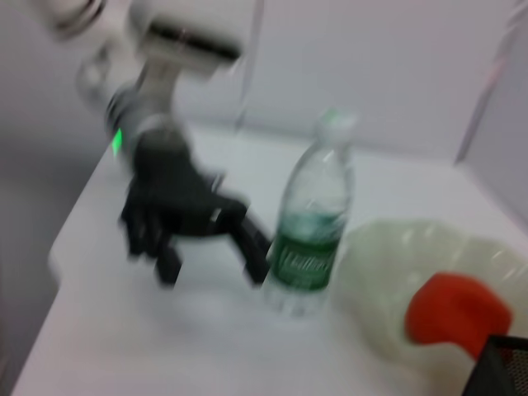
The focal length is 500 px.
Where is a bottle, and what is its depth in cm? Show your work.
Pixel: (309, 235)
Endpoints: (288, 314), (339, 114)
Apparent size = sqrt((339 - 288)^2 + (314 - 114)^2) = 206 px
Actual size: about 18.4 cm
Depth = focal length * actual size / apparent size = 500 * 18.4 / 206 = 44.7 cm
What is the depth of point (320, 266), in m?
0.429
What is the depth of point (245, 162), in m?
0.745
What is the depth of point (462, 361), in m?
0.359
